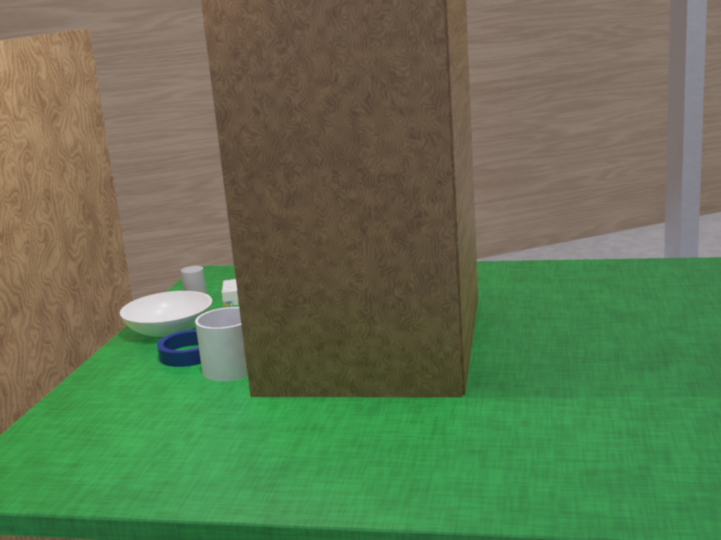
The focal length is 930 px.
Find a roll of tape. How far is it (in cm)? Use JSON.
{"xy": [177, 343], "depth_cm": 149.5}
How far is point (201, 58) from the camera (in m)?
3.985
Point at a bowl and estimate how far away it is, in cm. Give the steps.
Location: (165, 311)
Endpoints: (126, 323), (211, 302)
Size in the image = √((211 - 126)² + (323 - 302)²) = 88 px
Physical size ≈ 15.6 cm
Depth = focal length · physical size / size in the image = 930 · 15.6 / 88 = 164.9 cm
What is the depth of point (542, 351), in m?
1.375
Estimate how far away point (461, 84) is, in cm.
131.6
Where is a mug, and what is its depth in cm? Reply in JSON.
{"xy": [222, 344], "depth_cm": 134.2}
